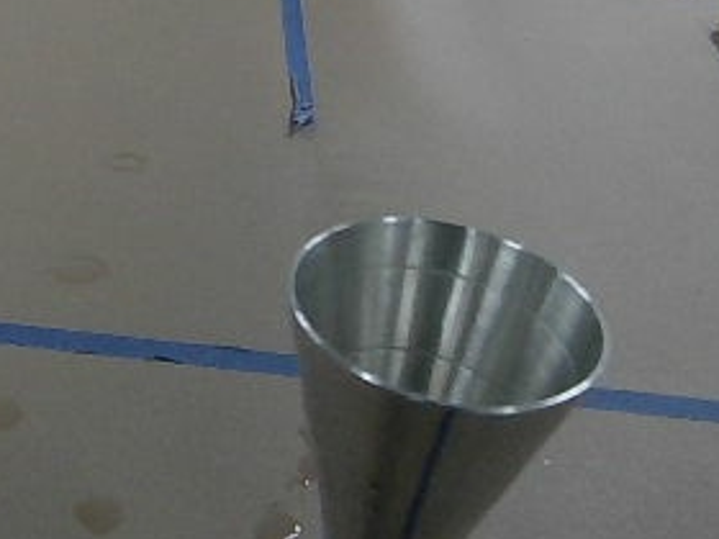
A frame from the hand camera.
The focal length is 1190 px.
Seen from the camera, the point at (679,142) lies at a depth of 54 cm.
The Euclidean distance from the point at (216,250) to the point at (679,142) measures 24 cm.
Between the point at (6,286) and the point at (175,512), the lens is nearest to the point at (175,512).
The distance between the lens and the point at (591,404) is 37 cm.
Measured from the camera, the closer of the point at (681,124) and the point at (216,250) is the point at (216,250).
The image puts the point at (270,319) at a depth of 37 cm.
